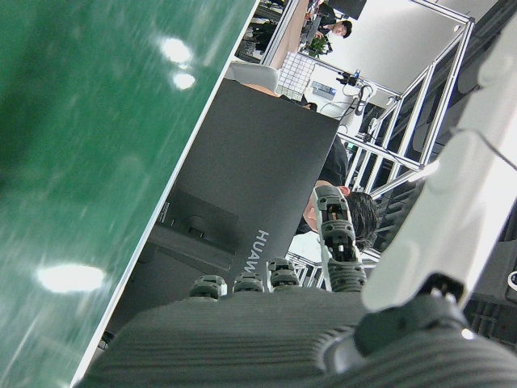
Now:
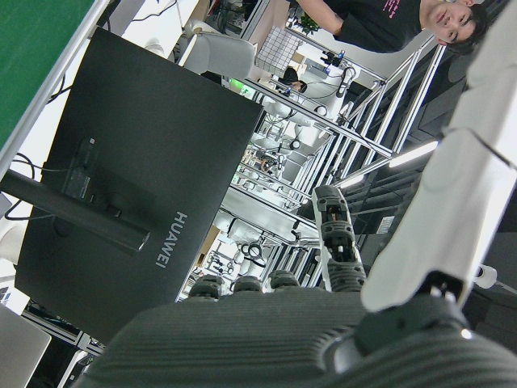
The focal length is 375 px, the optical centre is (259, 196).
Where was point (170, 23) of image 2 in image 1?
hidden
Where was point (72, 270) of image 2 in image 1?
[153, 295]
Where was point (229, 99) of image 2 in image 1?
[307, 117]
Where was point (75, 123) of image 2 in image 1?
hidden
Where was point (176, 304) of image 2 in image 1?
on the gripper
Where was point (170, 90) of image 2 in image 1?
[247, 113]
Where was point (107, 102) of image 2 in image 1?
hidden
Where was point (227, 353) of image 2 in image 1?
on the gripper
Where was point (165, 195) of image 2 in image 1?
[246, 214]
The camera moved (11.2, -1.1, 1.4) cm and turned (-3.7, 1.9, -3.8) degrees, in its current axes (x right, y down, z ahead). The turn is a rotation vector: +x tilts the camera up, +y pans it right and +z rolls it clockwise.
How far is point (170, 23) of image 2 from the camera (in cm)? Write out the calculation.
Same point in image 1: hidden, so can't triangulate
Estimated depth ≈ 116.3 cm
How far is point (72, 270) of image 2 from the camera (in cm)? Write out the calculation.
Same point in image 1: (153, 295)
Lens distortion: small
Corrected for the turn = (153, 295) rotated by (3.7, -1.9, 3.8) degrees = (136, 263)
Disparity in x = 136 − 72 = 64 px
Pixels from centre = 136 − 259 = -123 px
Depth = (focal length × move right − pixels from centre × move ahead) / disparity = (375 × 11.2 − (-123) × 1.4) / 64 = (4200 − (-172.2)) / 64 = 4372.2 / 64 = 68.3 cm
